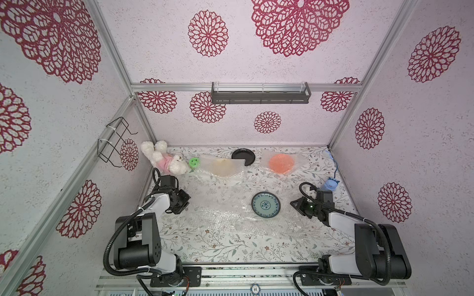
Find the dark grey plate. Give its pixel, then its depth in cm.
(242, 153), 118.0 cm
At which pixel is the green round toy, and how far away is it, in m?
(194, 162), 1.091 m
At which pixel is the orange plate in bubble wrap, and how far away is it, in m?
(284, 162), 1.108 m
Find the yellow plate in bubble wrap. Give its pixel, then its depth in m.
(220, 166), 1.100 m
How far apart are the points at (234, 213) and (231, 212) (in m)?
0.016
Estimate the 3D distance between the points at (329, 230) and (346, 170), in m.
0.439
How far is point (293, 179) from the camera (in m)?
1.070
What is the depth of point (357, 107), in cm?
101.4
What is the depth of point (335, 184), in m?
0.948
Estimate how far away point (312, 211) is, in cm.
78.9
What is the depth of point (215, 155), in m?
1.190
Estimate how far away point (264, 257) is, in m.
0.807
